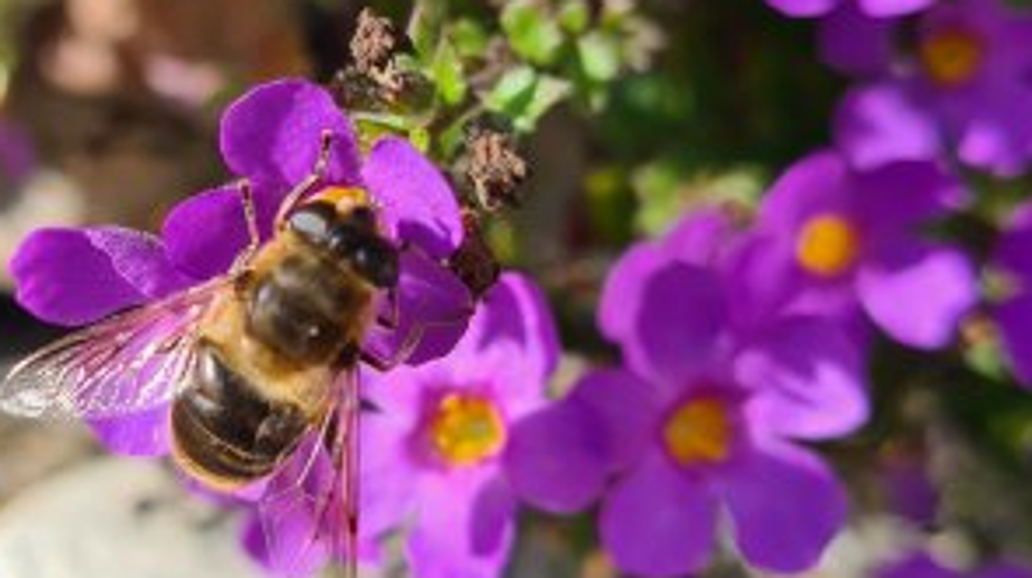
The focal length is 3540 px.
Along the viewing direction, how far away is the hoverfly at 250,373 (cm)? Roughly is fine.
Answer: 15
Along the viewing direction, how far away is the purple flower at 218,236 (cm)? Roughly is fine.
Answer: 15
